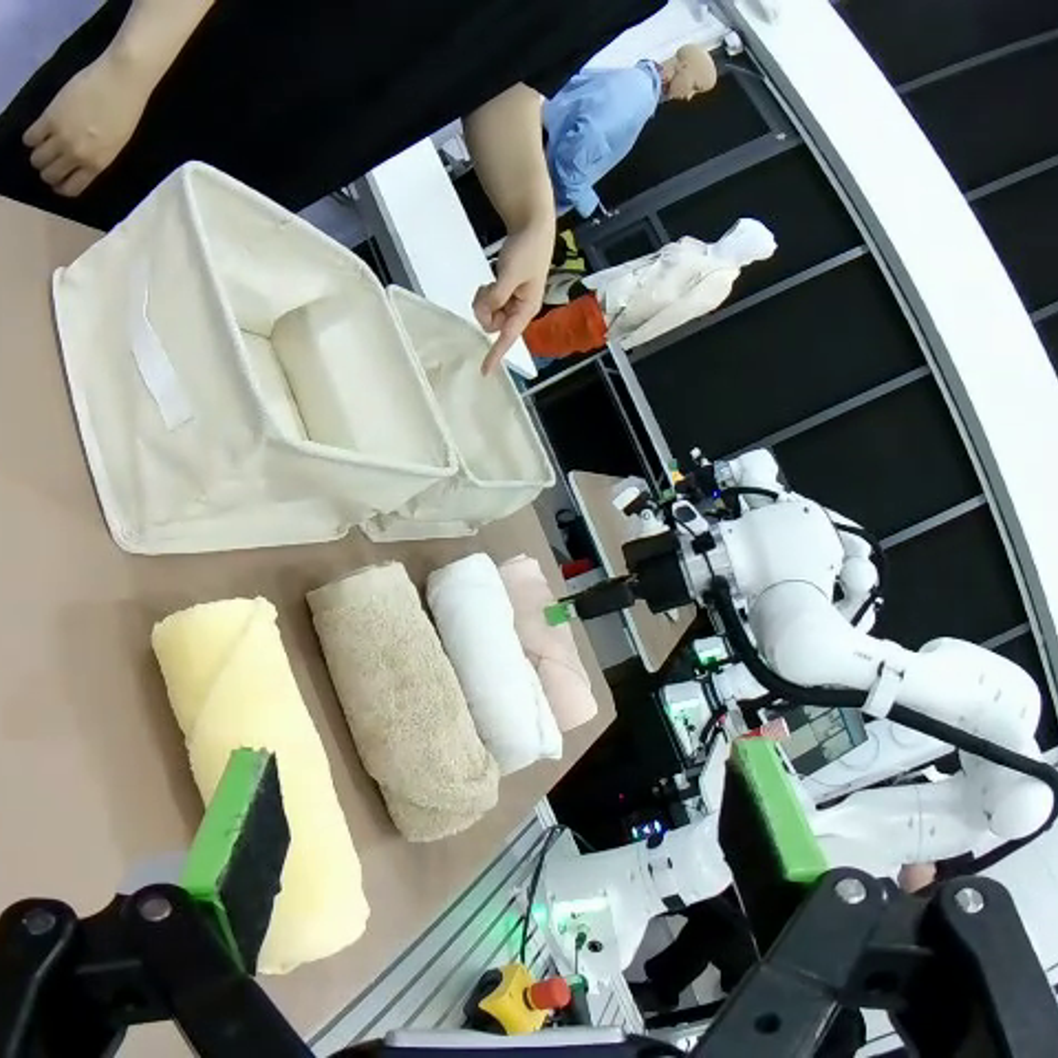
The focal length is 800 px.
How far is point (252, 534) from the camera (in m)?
0.563
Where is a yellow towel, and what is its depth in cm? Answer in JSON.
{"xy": [234, 693], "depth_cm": 41.7}
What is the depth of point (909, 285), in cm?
355.4
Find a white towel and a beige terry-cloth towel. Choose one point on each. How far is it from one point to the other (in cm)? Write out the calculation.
White towel: pixel (468, 600), depth ~ 77.7 cm
Beige terry-cloth towel: pixel (424, 754), depth ~ 55.8 cm
Difference in the image plane ~ 9.9 cm
Depth difference = 77.7 - 55.8 = 21.9 cm
Total distance = sqrt(difference in the image plane**2 + depth difference**2) = sqrt(9.9**2 + 21.9**2) = 24.0 cm
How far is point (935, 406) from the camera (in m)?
3.752
